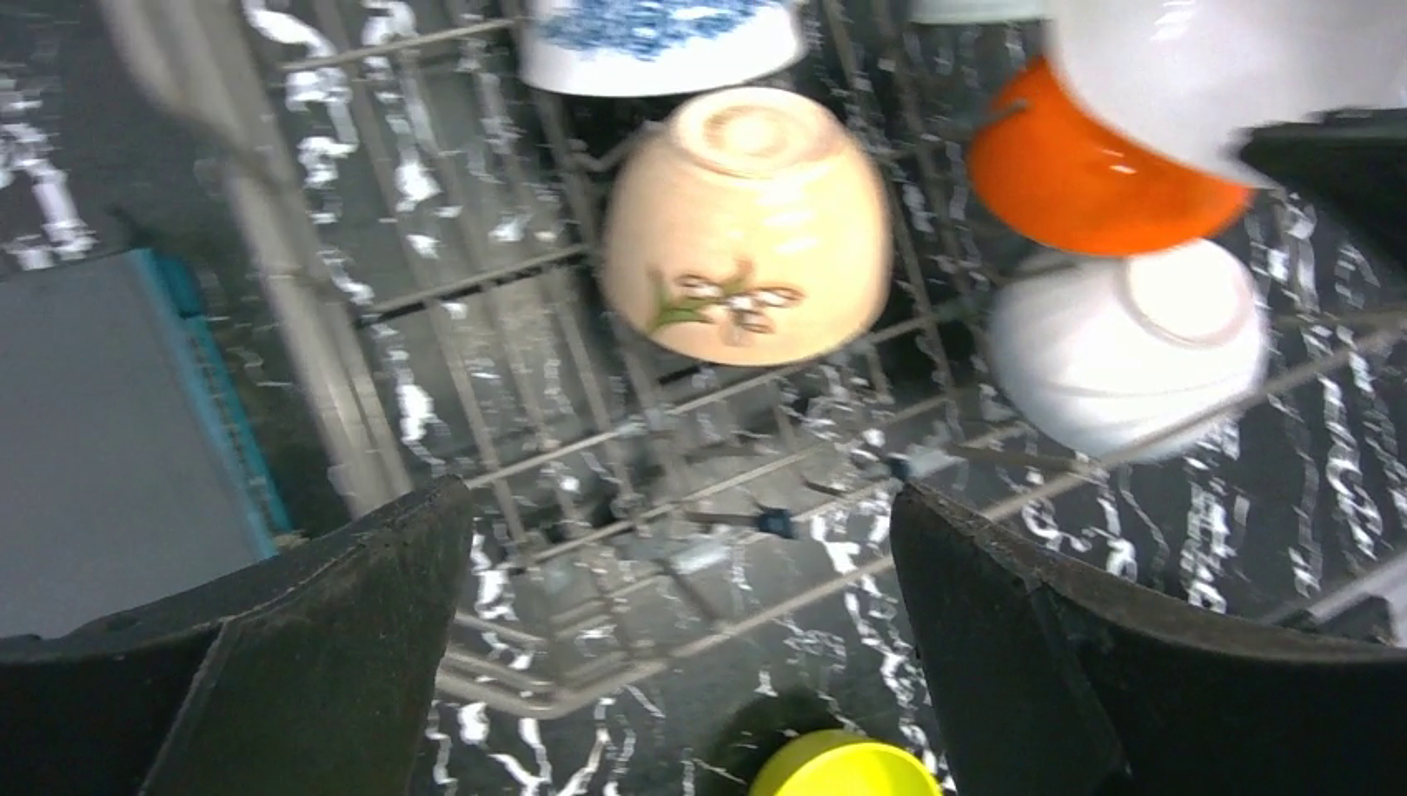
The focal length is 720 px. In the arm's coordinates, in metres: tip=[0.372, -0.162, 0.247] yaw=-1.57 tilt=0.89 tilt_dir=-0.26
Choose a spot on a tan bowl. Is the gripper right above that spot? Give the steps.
Tan bowl: at (745, 274)
Spot straight below the gripper: (550, 427)
Offset right in the picture ≈ 0.049 m
Offset up in the picture ≈ 0.059 m
Picture right, in the arm's axes = (cos(yaw), sin(yaw)) = (cos(-1.57), sin(-1.57)) = (0.001, -1.000)
Picture up, in the arm's axes = (-sin(yaw), cos(yaw)) = (1.000, 0.001)
Move = offset right · picture right + offset up · picture up = 0.049 · (0.001, -1.000) + 0.059 · (1.000, 0.001) = (0.059, -0.049) m
New position = tip + move = (0.372, -0.162) + (0.059, -0.049) = (0.431, -0.211) m
Distance to move = √(0.059² + (-0.049)²) = 0.077 m
Lined up (within 0.02 m)? 0.077 ≥ 0.02, so no
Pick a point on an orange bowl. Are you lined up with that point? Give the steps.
Orange bowl: at (1100, 199)
Spot straight below the gripper: (550, 427)
Offset right in the picture ≈ 0.206 m
Offset up in the picture ≈ 0.099 m
Picture right, in the arm's axes = (cos(yaw), sin(yaw)) = (cos(-1.57), sin(-1.57)) = (0.001, -1.000)
Picture up, in the arm's axes = (-sin(yaw), cos(yaw)) = (1.000, 0.001)
Move = offset right · picture right + offset up · picture up = 0.206 · (0.001, -1.000) + 0.099 · (1.000, 0.001) = (0.099, -0.206) m
New position = tip + move = (0.372, -0.162) + (0.099, -0.206) = (0.471, -0.368) m
Distance to move = √(0.099² + (-0.206)²) = 0.229 m
Lined up (within 0.02 m)? 0.229 ≥ 0.02, so no
